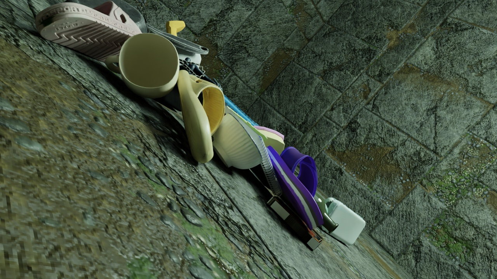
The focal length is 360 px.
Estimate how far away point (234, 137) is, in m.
0.66
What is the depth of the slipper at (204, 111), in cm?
62.8
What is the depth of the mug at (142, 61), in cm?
61.3
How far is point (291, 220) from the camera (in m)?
0.69
